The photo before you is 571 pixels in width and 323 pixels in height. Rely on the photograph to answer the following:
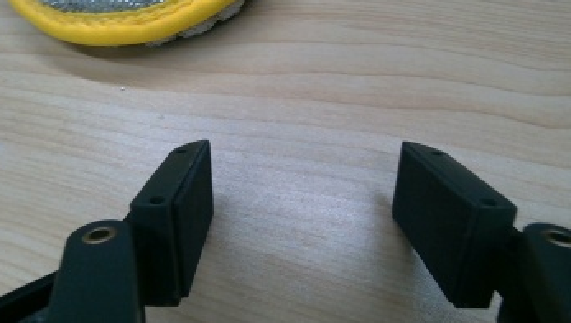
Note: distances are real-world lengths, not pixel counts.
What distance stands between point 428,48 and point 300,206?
8.5 cm

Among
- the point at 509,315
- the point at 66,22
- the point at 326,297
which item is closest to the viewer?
the point at 509,315

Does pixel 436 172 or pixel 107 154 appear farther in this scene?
pixel 107 154

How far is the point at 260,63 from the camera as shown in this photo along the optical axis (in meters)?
0.14

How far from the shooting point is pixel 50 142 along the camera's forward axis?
0.12m

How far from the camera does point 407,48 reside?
143 mm

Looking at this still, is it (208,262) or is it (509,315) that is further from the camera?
(208,262)

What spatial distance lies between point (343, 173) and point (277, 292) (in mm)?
42

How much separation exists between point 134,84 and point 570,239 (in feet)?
0.43

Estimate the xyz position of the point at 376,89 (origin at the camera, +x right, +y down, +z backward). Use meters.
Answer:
(0.033, -0.026, -0.133)

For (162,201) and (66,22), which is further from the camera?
(66,22)

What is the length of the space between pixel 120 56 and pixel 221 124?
5.2 centimetres

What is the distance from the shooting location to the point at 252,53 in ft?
0.46

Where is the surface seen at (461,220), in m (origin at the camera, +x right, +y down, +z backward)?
(0.034, 0.011, -0.070)

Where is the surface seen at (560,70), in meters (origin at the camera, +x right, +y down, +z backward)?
(0.106, -0.035, -0.140)

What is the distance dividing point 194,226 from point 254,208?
3.5cm

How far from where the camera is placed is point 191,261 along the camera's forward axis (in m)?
0.07

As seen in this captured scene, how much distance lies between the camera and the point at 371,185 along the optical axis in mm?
115

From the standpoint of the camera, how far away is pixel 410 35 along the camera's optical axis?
146 millimetres

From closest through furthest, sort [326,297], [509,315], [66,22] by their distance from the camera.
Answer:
[509,315]
[326,297]
[66,22]

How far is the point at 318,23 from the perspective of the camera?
14.7 centimetres

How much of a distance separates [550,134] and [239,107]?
0.357 feet

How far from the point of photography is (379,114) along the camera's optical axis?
12.8 centimetres
